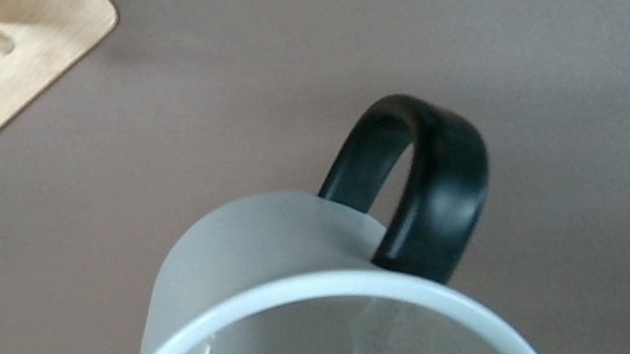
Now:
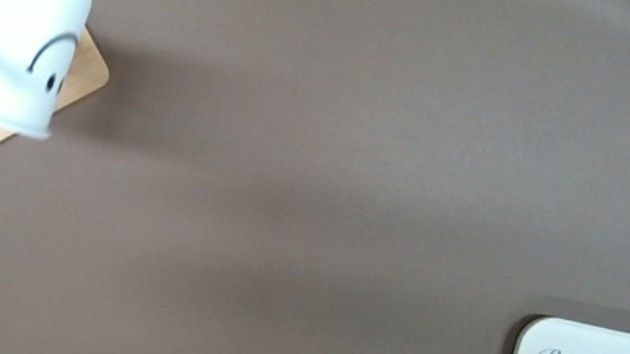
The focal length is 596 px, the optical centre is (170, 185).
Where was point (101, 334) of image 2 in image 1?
hidden
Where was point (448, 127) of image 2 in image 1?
out of view
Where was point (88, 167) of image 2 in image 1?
[115, 129]
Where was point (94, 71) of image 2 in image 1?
[96, 13]
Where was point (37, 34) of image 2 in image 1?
moved
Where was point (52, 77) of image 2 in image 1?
moved
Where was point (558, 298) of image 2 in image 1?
out of view
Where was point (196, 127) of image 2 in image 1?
[236, 56]
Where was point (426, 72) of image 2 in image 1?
out of view
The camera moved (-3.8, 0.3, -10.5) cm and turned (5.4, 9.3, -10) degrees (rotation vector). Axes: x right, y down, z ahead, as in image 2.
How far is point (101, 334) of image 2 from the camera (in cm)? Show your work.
Match in image 1: hidden, so can't triangulate
Depth by eye ≈ 60.0 cm
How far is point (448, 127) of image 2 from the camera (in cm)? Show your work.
Match in image 1: out of view, so can't triangulate
Depth by eye ≈ 59.8 cm
